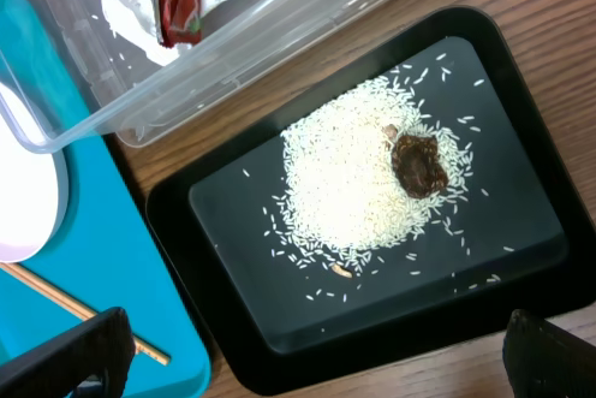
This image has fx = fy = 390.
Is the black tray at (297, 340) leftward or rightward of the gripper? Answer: Left.
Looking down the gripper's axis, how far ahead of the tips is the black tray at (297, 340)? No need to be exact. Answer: 18 centimeters.
